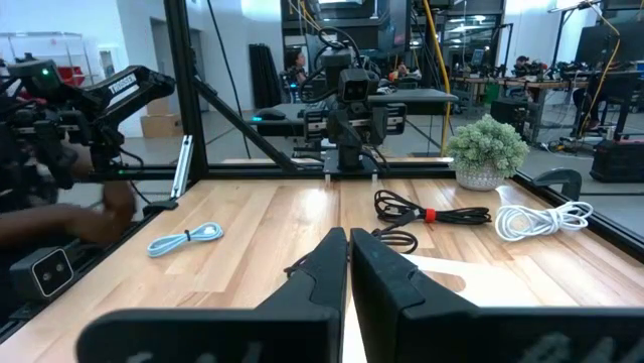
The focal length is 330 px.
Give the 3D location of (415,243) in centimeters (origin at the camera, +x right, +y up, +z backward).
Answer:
(13.6, -8.6, -46.6)

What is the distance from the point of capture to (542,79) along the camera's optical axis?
413.8 cm

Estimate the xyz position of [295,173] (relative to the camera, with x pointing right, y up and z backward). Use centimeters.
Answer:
(-5.8, 2.2, -77.3)

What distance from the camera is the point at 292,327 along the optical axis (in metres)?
0.035

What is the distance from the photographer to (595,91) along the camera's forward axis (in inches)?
146.40

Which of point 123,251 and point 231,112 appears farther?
point 231,112

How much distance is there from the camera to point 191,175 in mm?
766

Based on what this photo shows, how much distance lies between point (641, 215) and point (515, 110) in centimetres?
209.2

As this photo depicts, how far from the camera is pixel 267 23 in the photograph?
473.6 cm

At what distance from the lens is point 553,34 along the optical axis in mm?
4269

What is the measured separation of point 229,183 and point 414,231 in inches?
17.40

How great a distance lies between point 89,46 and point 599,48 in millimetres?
6090

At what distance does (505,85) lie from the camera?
437.0 centimetres

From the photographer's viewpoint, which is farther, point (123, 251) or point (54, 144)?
point (54, 144)

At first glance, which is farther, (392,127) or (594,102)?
(594,102)

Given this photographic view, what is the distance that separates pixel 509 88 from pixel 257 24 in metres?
3.704

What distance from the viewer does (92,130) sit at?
70.2 cm

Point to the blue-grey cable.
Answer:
(186,240)
